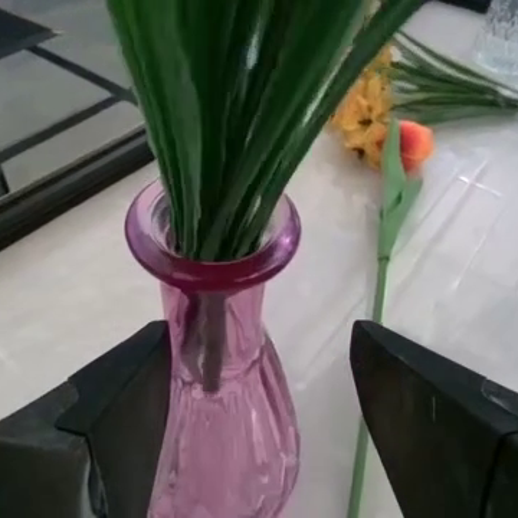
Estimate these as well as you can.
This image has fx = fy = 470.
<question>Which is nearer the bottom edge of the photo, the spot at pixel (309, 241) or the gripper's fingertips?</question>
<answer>the gripper's fingertips</answer>
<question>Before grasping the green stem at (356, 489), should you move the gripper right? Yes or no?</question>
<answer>yes</answer>
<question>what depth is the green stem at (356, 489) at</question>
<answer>19.5 cm</answer>
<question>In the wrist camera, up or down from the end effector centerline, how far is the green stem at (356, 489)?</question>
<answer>10.0 cm down</answer>
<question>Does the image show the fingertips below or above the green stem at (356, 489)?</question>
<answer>above</answer>
